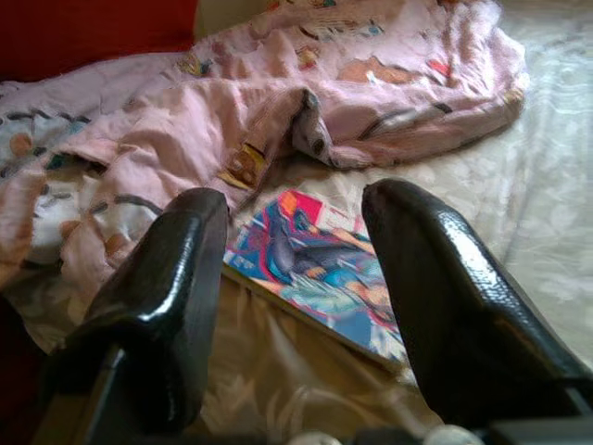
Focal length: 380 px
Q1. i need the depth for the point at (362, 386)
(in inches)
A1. 11.4 inches.

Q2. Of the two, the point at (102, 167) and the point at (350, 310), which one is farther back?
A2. The point at (102, 167).

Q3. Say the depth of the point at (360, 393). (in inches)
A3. 11.4 inches.

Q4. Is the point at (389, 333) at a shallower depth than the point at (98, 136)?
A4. Yes.

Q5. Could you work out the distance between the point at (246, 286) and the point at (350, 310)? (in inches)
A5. 3.8 inches.

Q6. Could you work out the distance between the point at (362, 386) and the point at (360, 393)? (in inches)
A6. 0.2 inches.

